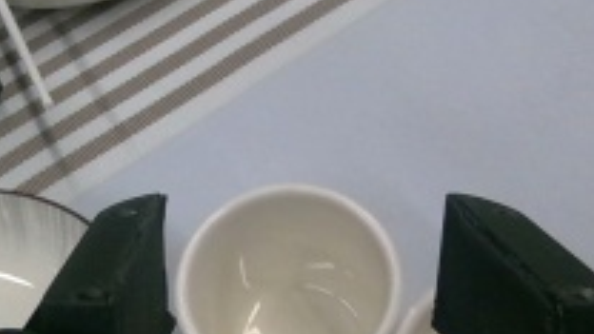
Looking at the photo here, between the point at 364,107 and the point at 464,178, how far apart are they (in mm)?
57

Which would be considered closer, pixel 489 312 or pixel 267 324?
pixel 489 312

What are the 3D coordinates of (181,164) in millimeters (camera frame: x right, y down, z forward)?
(-53, -1, 283)

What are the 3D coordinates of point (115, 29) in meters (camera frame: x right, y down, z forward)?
(-0.100, -0.075, 0.340)

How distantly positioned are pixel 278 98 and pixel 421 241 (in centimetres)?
9.9

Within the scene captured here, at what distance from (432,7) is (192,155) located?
0.14 m

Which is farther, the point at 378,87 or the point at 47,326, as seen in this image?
the point at 378,87

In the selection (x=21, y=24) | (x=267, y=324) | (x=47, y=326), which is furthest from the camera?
(x=21, y=24)

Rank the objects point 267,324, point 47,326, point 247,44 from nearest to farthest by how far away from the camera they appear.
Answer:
1. point 47,326
2. point 267,324
3. point 247,44

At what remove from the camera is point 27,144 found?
11.80 inches

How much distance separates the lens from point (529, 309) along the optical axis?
0.247 ft

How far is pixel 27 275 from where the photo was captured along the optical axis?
23.8cm

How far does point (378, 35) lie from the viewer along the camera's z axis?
31.7 cm

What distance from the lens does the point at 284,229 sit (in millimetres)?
200

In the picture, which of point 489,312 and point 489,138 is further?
point 489,138

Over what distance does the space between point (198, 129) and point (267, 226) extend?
110 mm

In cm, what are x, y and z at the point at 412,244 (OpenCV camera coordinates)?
(4.5, 3.1, 25.0)

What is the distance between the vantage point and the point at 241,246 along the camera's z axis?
0.651 ft

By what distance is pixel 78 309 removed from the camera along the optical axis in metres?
0.07

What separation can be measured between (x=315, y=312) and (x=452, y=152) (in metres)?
0.10

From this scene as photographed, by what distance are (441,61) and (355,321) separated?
0.460 feet

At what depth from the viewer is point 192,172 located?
0.917ft

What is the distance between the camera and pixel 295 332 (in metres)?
0.23
